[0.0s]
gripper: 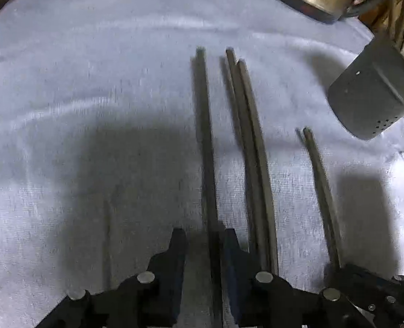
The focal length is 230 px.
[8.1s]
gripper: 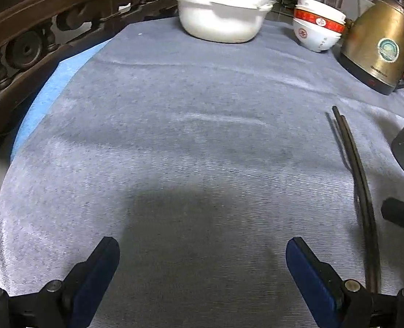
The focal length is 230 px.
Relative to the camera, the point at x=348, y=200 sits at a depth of 198 millimeters.
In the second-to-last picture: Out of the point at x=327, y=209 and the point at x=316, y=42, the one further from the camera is the point at x=316, y=42.
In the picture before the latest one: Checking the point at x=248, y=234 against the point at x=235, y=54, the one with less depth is the point at x=248, y=234.
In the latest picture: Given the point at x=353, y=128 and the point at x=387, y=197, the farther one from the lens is the point at x=353, y=128.
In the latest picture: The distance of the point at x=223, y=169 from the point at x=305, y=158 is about 95 millimeters.
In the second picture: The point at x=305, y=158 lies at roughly 227 millimeters from the camera.
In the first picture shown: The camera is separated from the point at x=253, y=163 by 158 millimeters.
